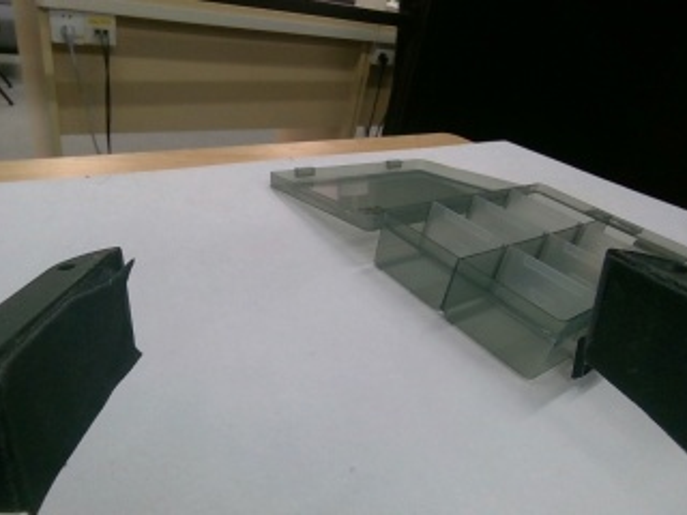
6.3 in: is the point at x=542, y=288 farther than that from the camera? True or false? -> True
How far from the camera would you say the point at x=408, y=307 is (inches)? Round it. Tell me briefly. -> Maybe 11 in.
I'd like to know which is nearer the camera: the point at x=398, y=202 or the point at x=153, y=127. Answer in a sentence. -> The point at x=398, y=202 is the nearer one.
